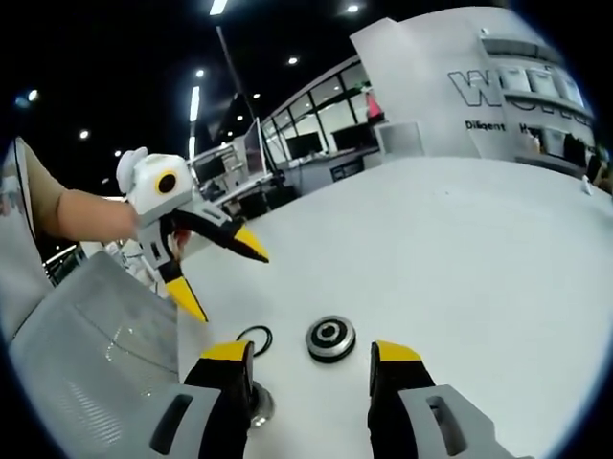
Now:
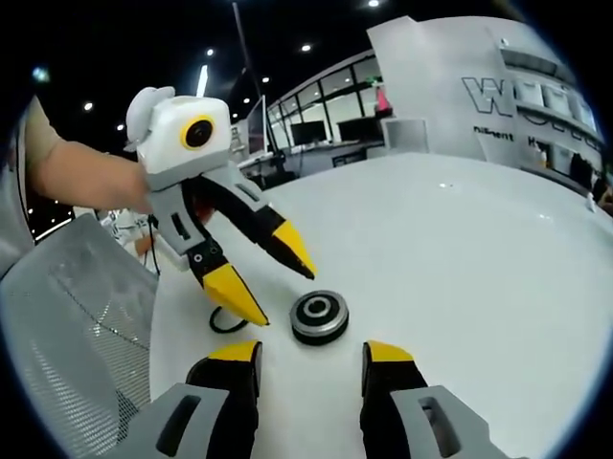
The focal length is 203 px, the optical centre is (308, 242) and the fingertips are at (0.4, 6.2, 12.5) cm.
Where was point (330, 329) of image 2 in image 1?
[340, 349]
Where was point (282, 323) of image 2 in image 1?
[298, 345]
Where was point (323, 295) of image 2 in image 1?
[332, 321]
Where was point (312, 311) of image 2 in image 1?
[324, 335]
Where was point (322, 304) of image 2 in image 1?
[332, 329]
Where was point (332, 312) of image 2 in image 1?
[341, 334]
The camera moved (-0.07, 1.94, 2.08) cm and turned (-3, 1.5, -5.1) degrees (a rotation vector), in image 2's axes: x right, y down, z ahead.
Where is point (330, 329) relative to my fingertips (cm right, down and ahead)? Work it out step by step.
Match in image 1: (340, 349)
Lens distortion: too large to triangulate
Estimated depth ≈ 12.3 cm
Right of the camera ≈ 1.4 cm
Down from the camera ≈ 5.6 cm
Offset = (right, down, depth) − fingertips = (1.4, 5.6, 12.3) − (0.4, 6.2, 12.5) = (1.0, -0.6, -0.2) cm
If I closed now, would that point be between the fingertips? yes
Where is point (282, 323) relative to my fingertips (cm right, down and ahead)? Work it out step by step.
Match in image 1: (298, 345)
Lens distortion: small
Without the rotation = (298, 345) rotated by (3, -1.5, 5.1) degrees = (285, 331)
Shift in y = 331 − 323 = 8 px, too small to triangulate
Estimated depth ≈ 15.6 cm
Right of the camera ≈ -2.2 cm
Down from the camera ≈ 6.6 cm
Offset = (right, down, depth) − fingertips = (-2.2, 6.6, 15.6) − (0.4, 6.2, 12.5) = (-2.6, 0.4, 3.1) cm
If I closed now, would that point be between the fingertips? no
